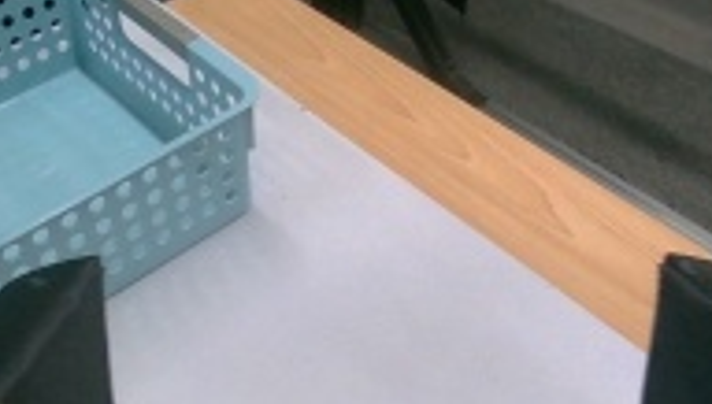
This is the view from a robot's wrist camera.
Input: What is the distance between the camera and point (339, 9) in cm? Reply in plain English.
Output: Depth: 167 cm.
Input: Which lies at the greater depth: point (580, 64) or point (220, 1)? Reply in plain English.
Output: It's point (580, 64).
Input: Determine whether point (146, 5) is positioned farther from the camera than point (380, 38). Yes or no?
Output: No
